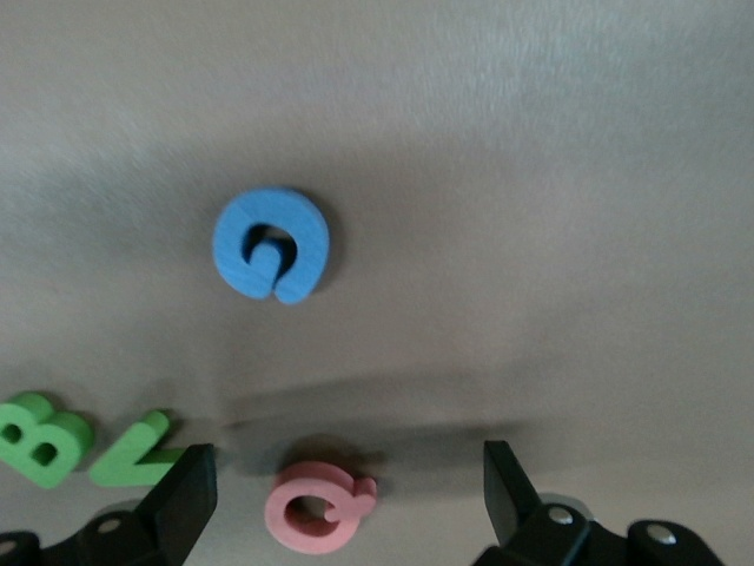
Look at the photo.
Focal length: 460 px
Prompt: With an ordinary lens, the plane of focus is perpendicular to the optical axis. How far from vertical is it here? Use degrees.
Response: About 73°

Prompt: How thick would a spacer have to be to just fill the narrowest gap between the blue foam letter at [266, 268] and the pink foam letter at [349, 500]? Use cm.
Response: About 6 cm

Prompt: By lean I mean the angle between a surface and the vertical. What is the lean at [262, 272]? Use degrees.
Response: About 89°

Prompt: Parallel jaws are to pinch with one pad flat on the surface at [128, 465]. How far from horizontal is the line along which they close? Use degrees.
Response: About 88°

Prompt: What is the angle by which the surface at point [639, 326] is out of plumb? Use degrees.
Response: About 90°

